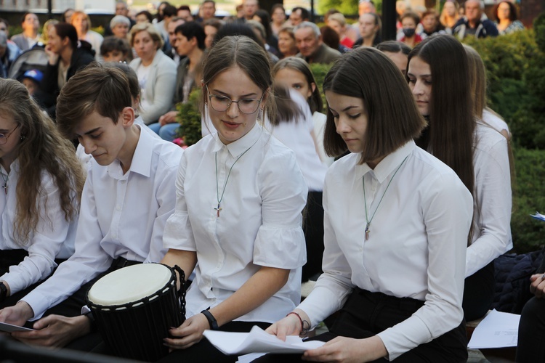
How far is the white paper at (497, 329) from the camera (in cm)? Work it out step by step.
Endpoints: (471, 334), (518, 333)
Actual size ≈ 20.5 cm
Size in the image = √((518 - 471)² + (334 - 333)²) = 47 px
Focal length ≈ 690 px
Depth = focal length × actual size / size in the image = 690 × 20.5 / 47 = 301.0 cm
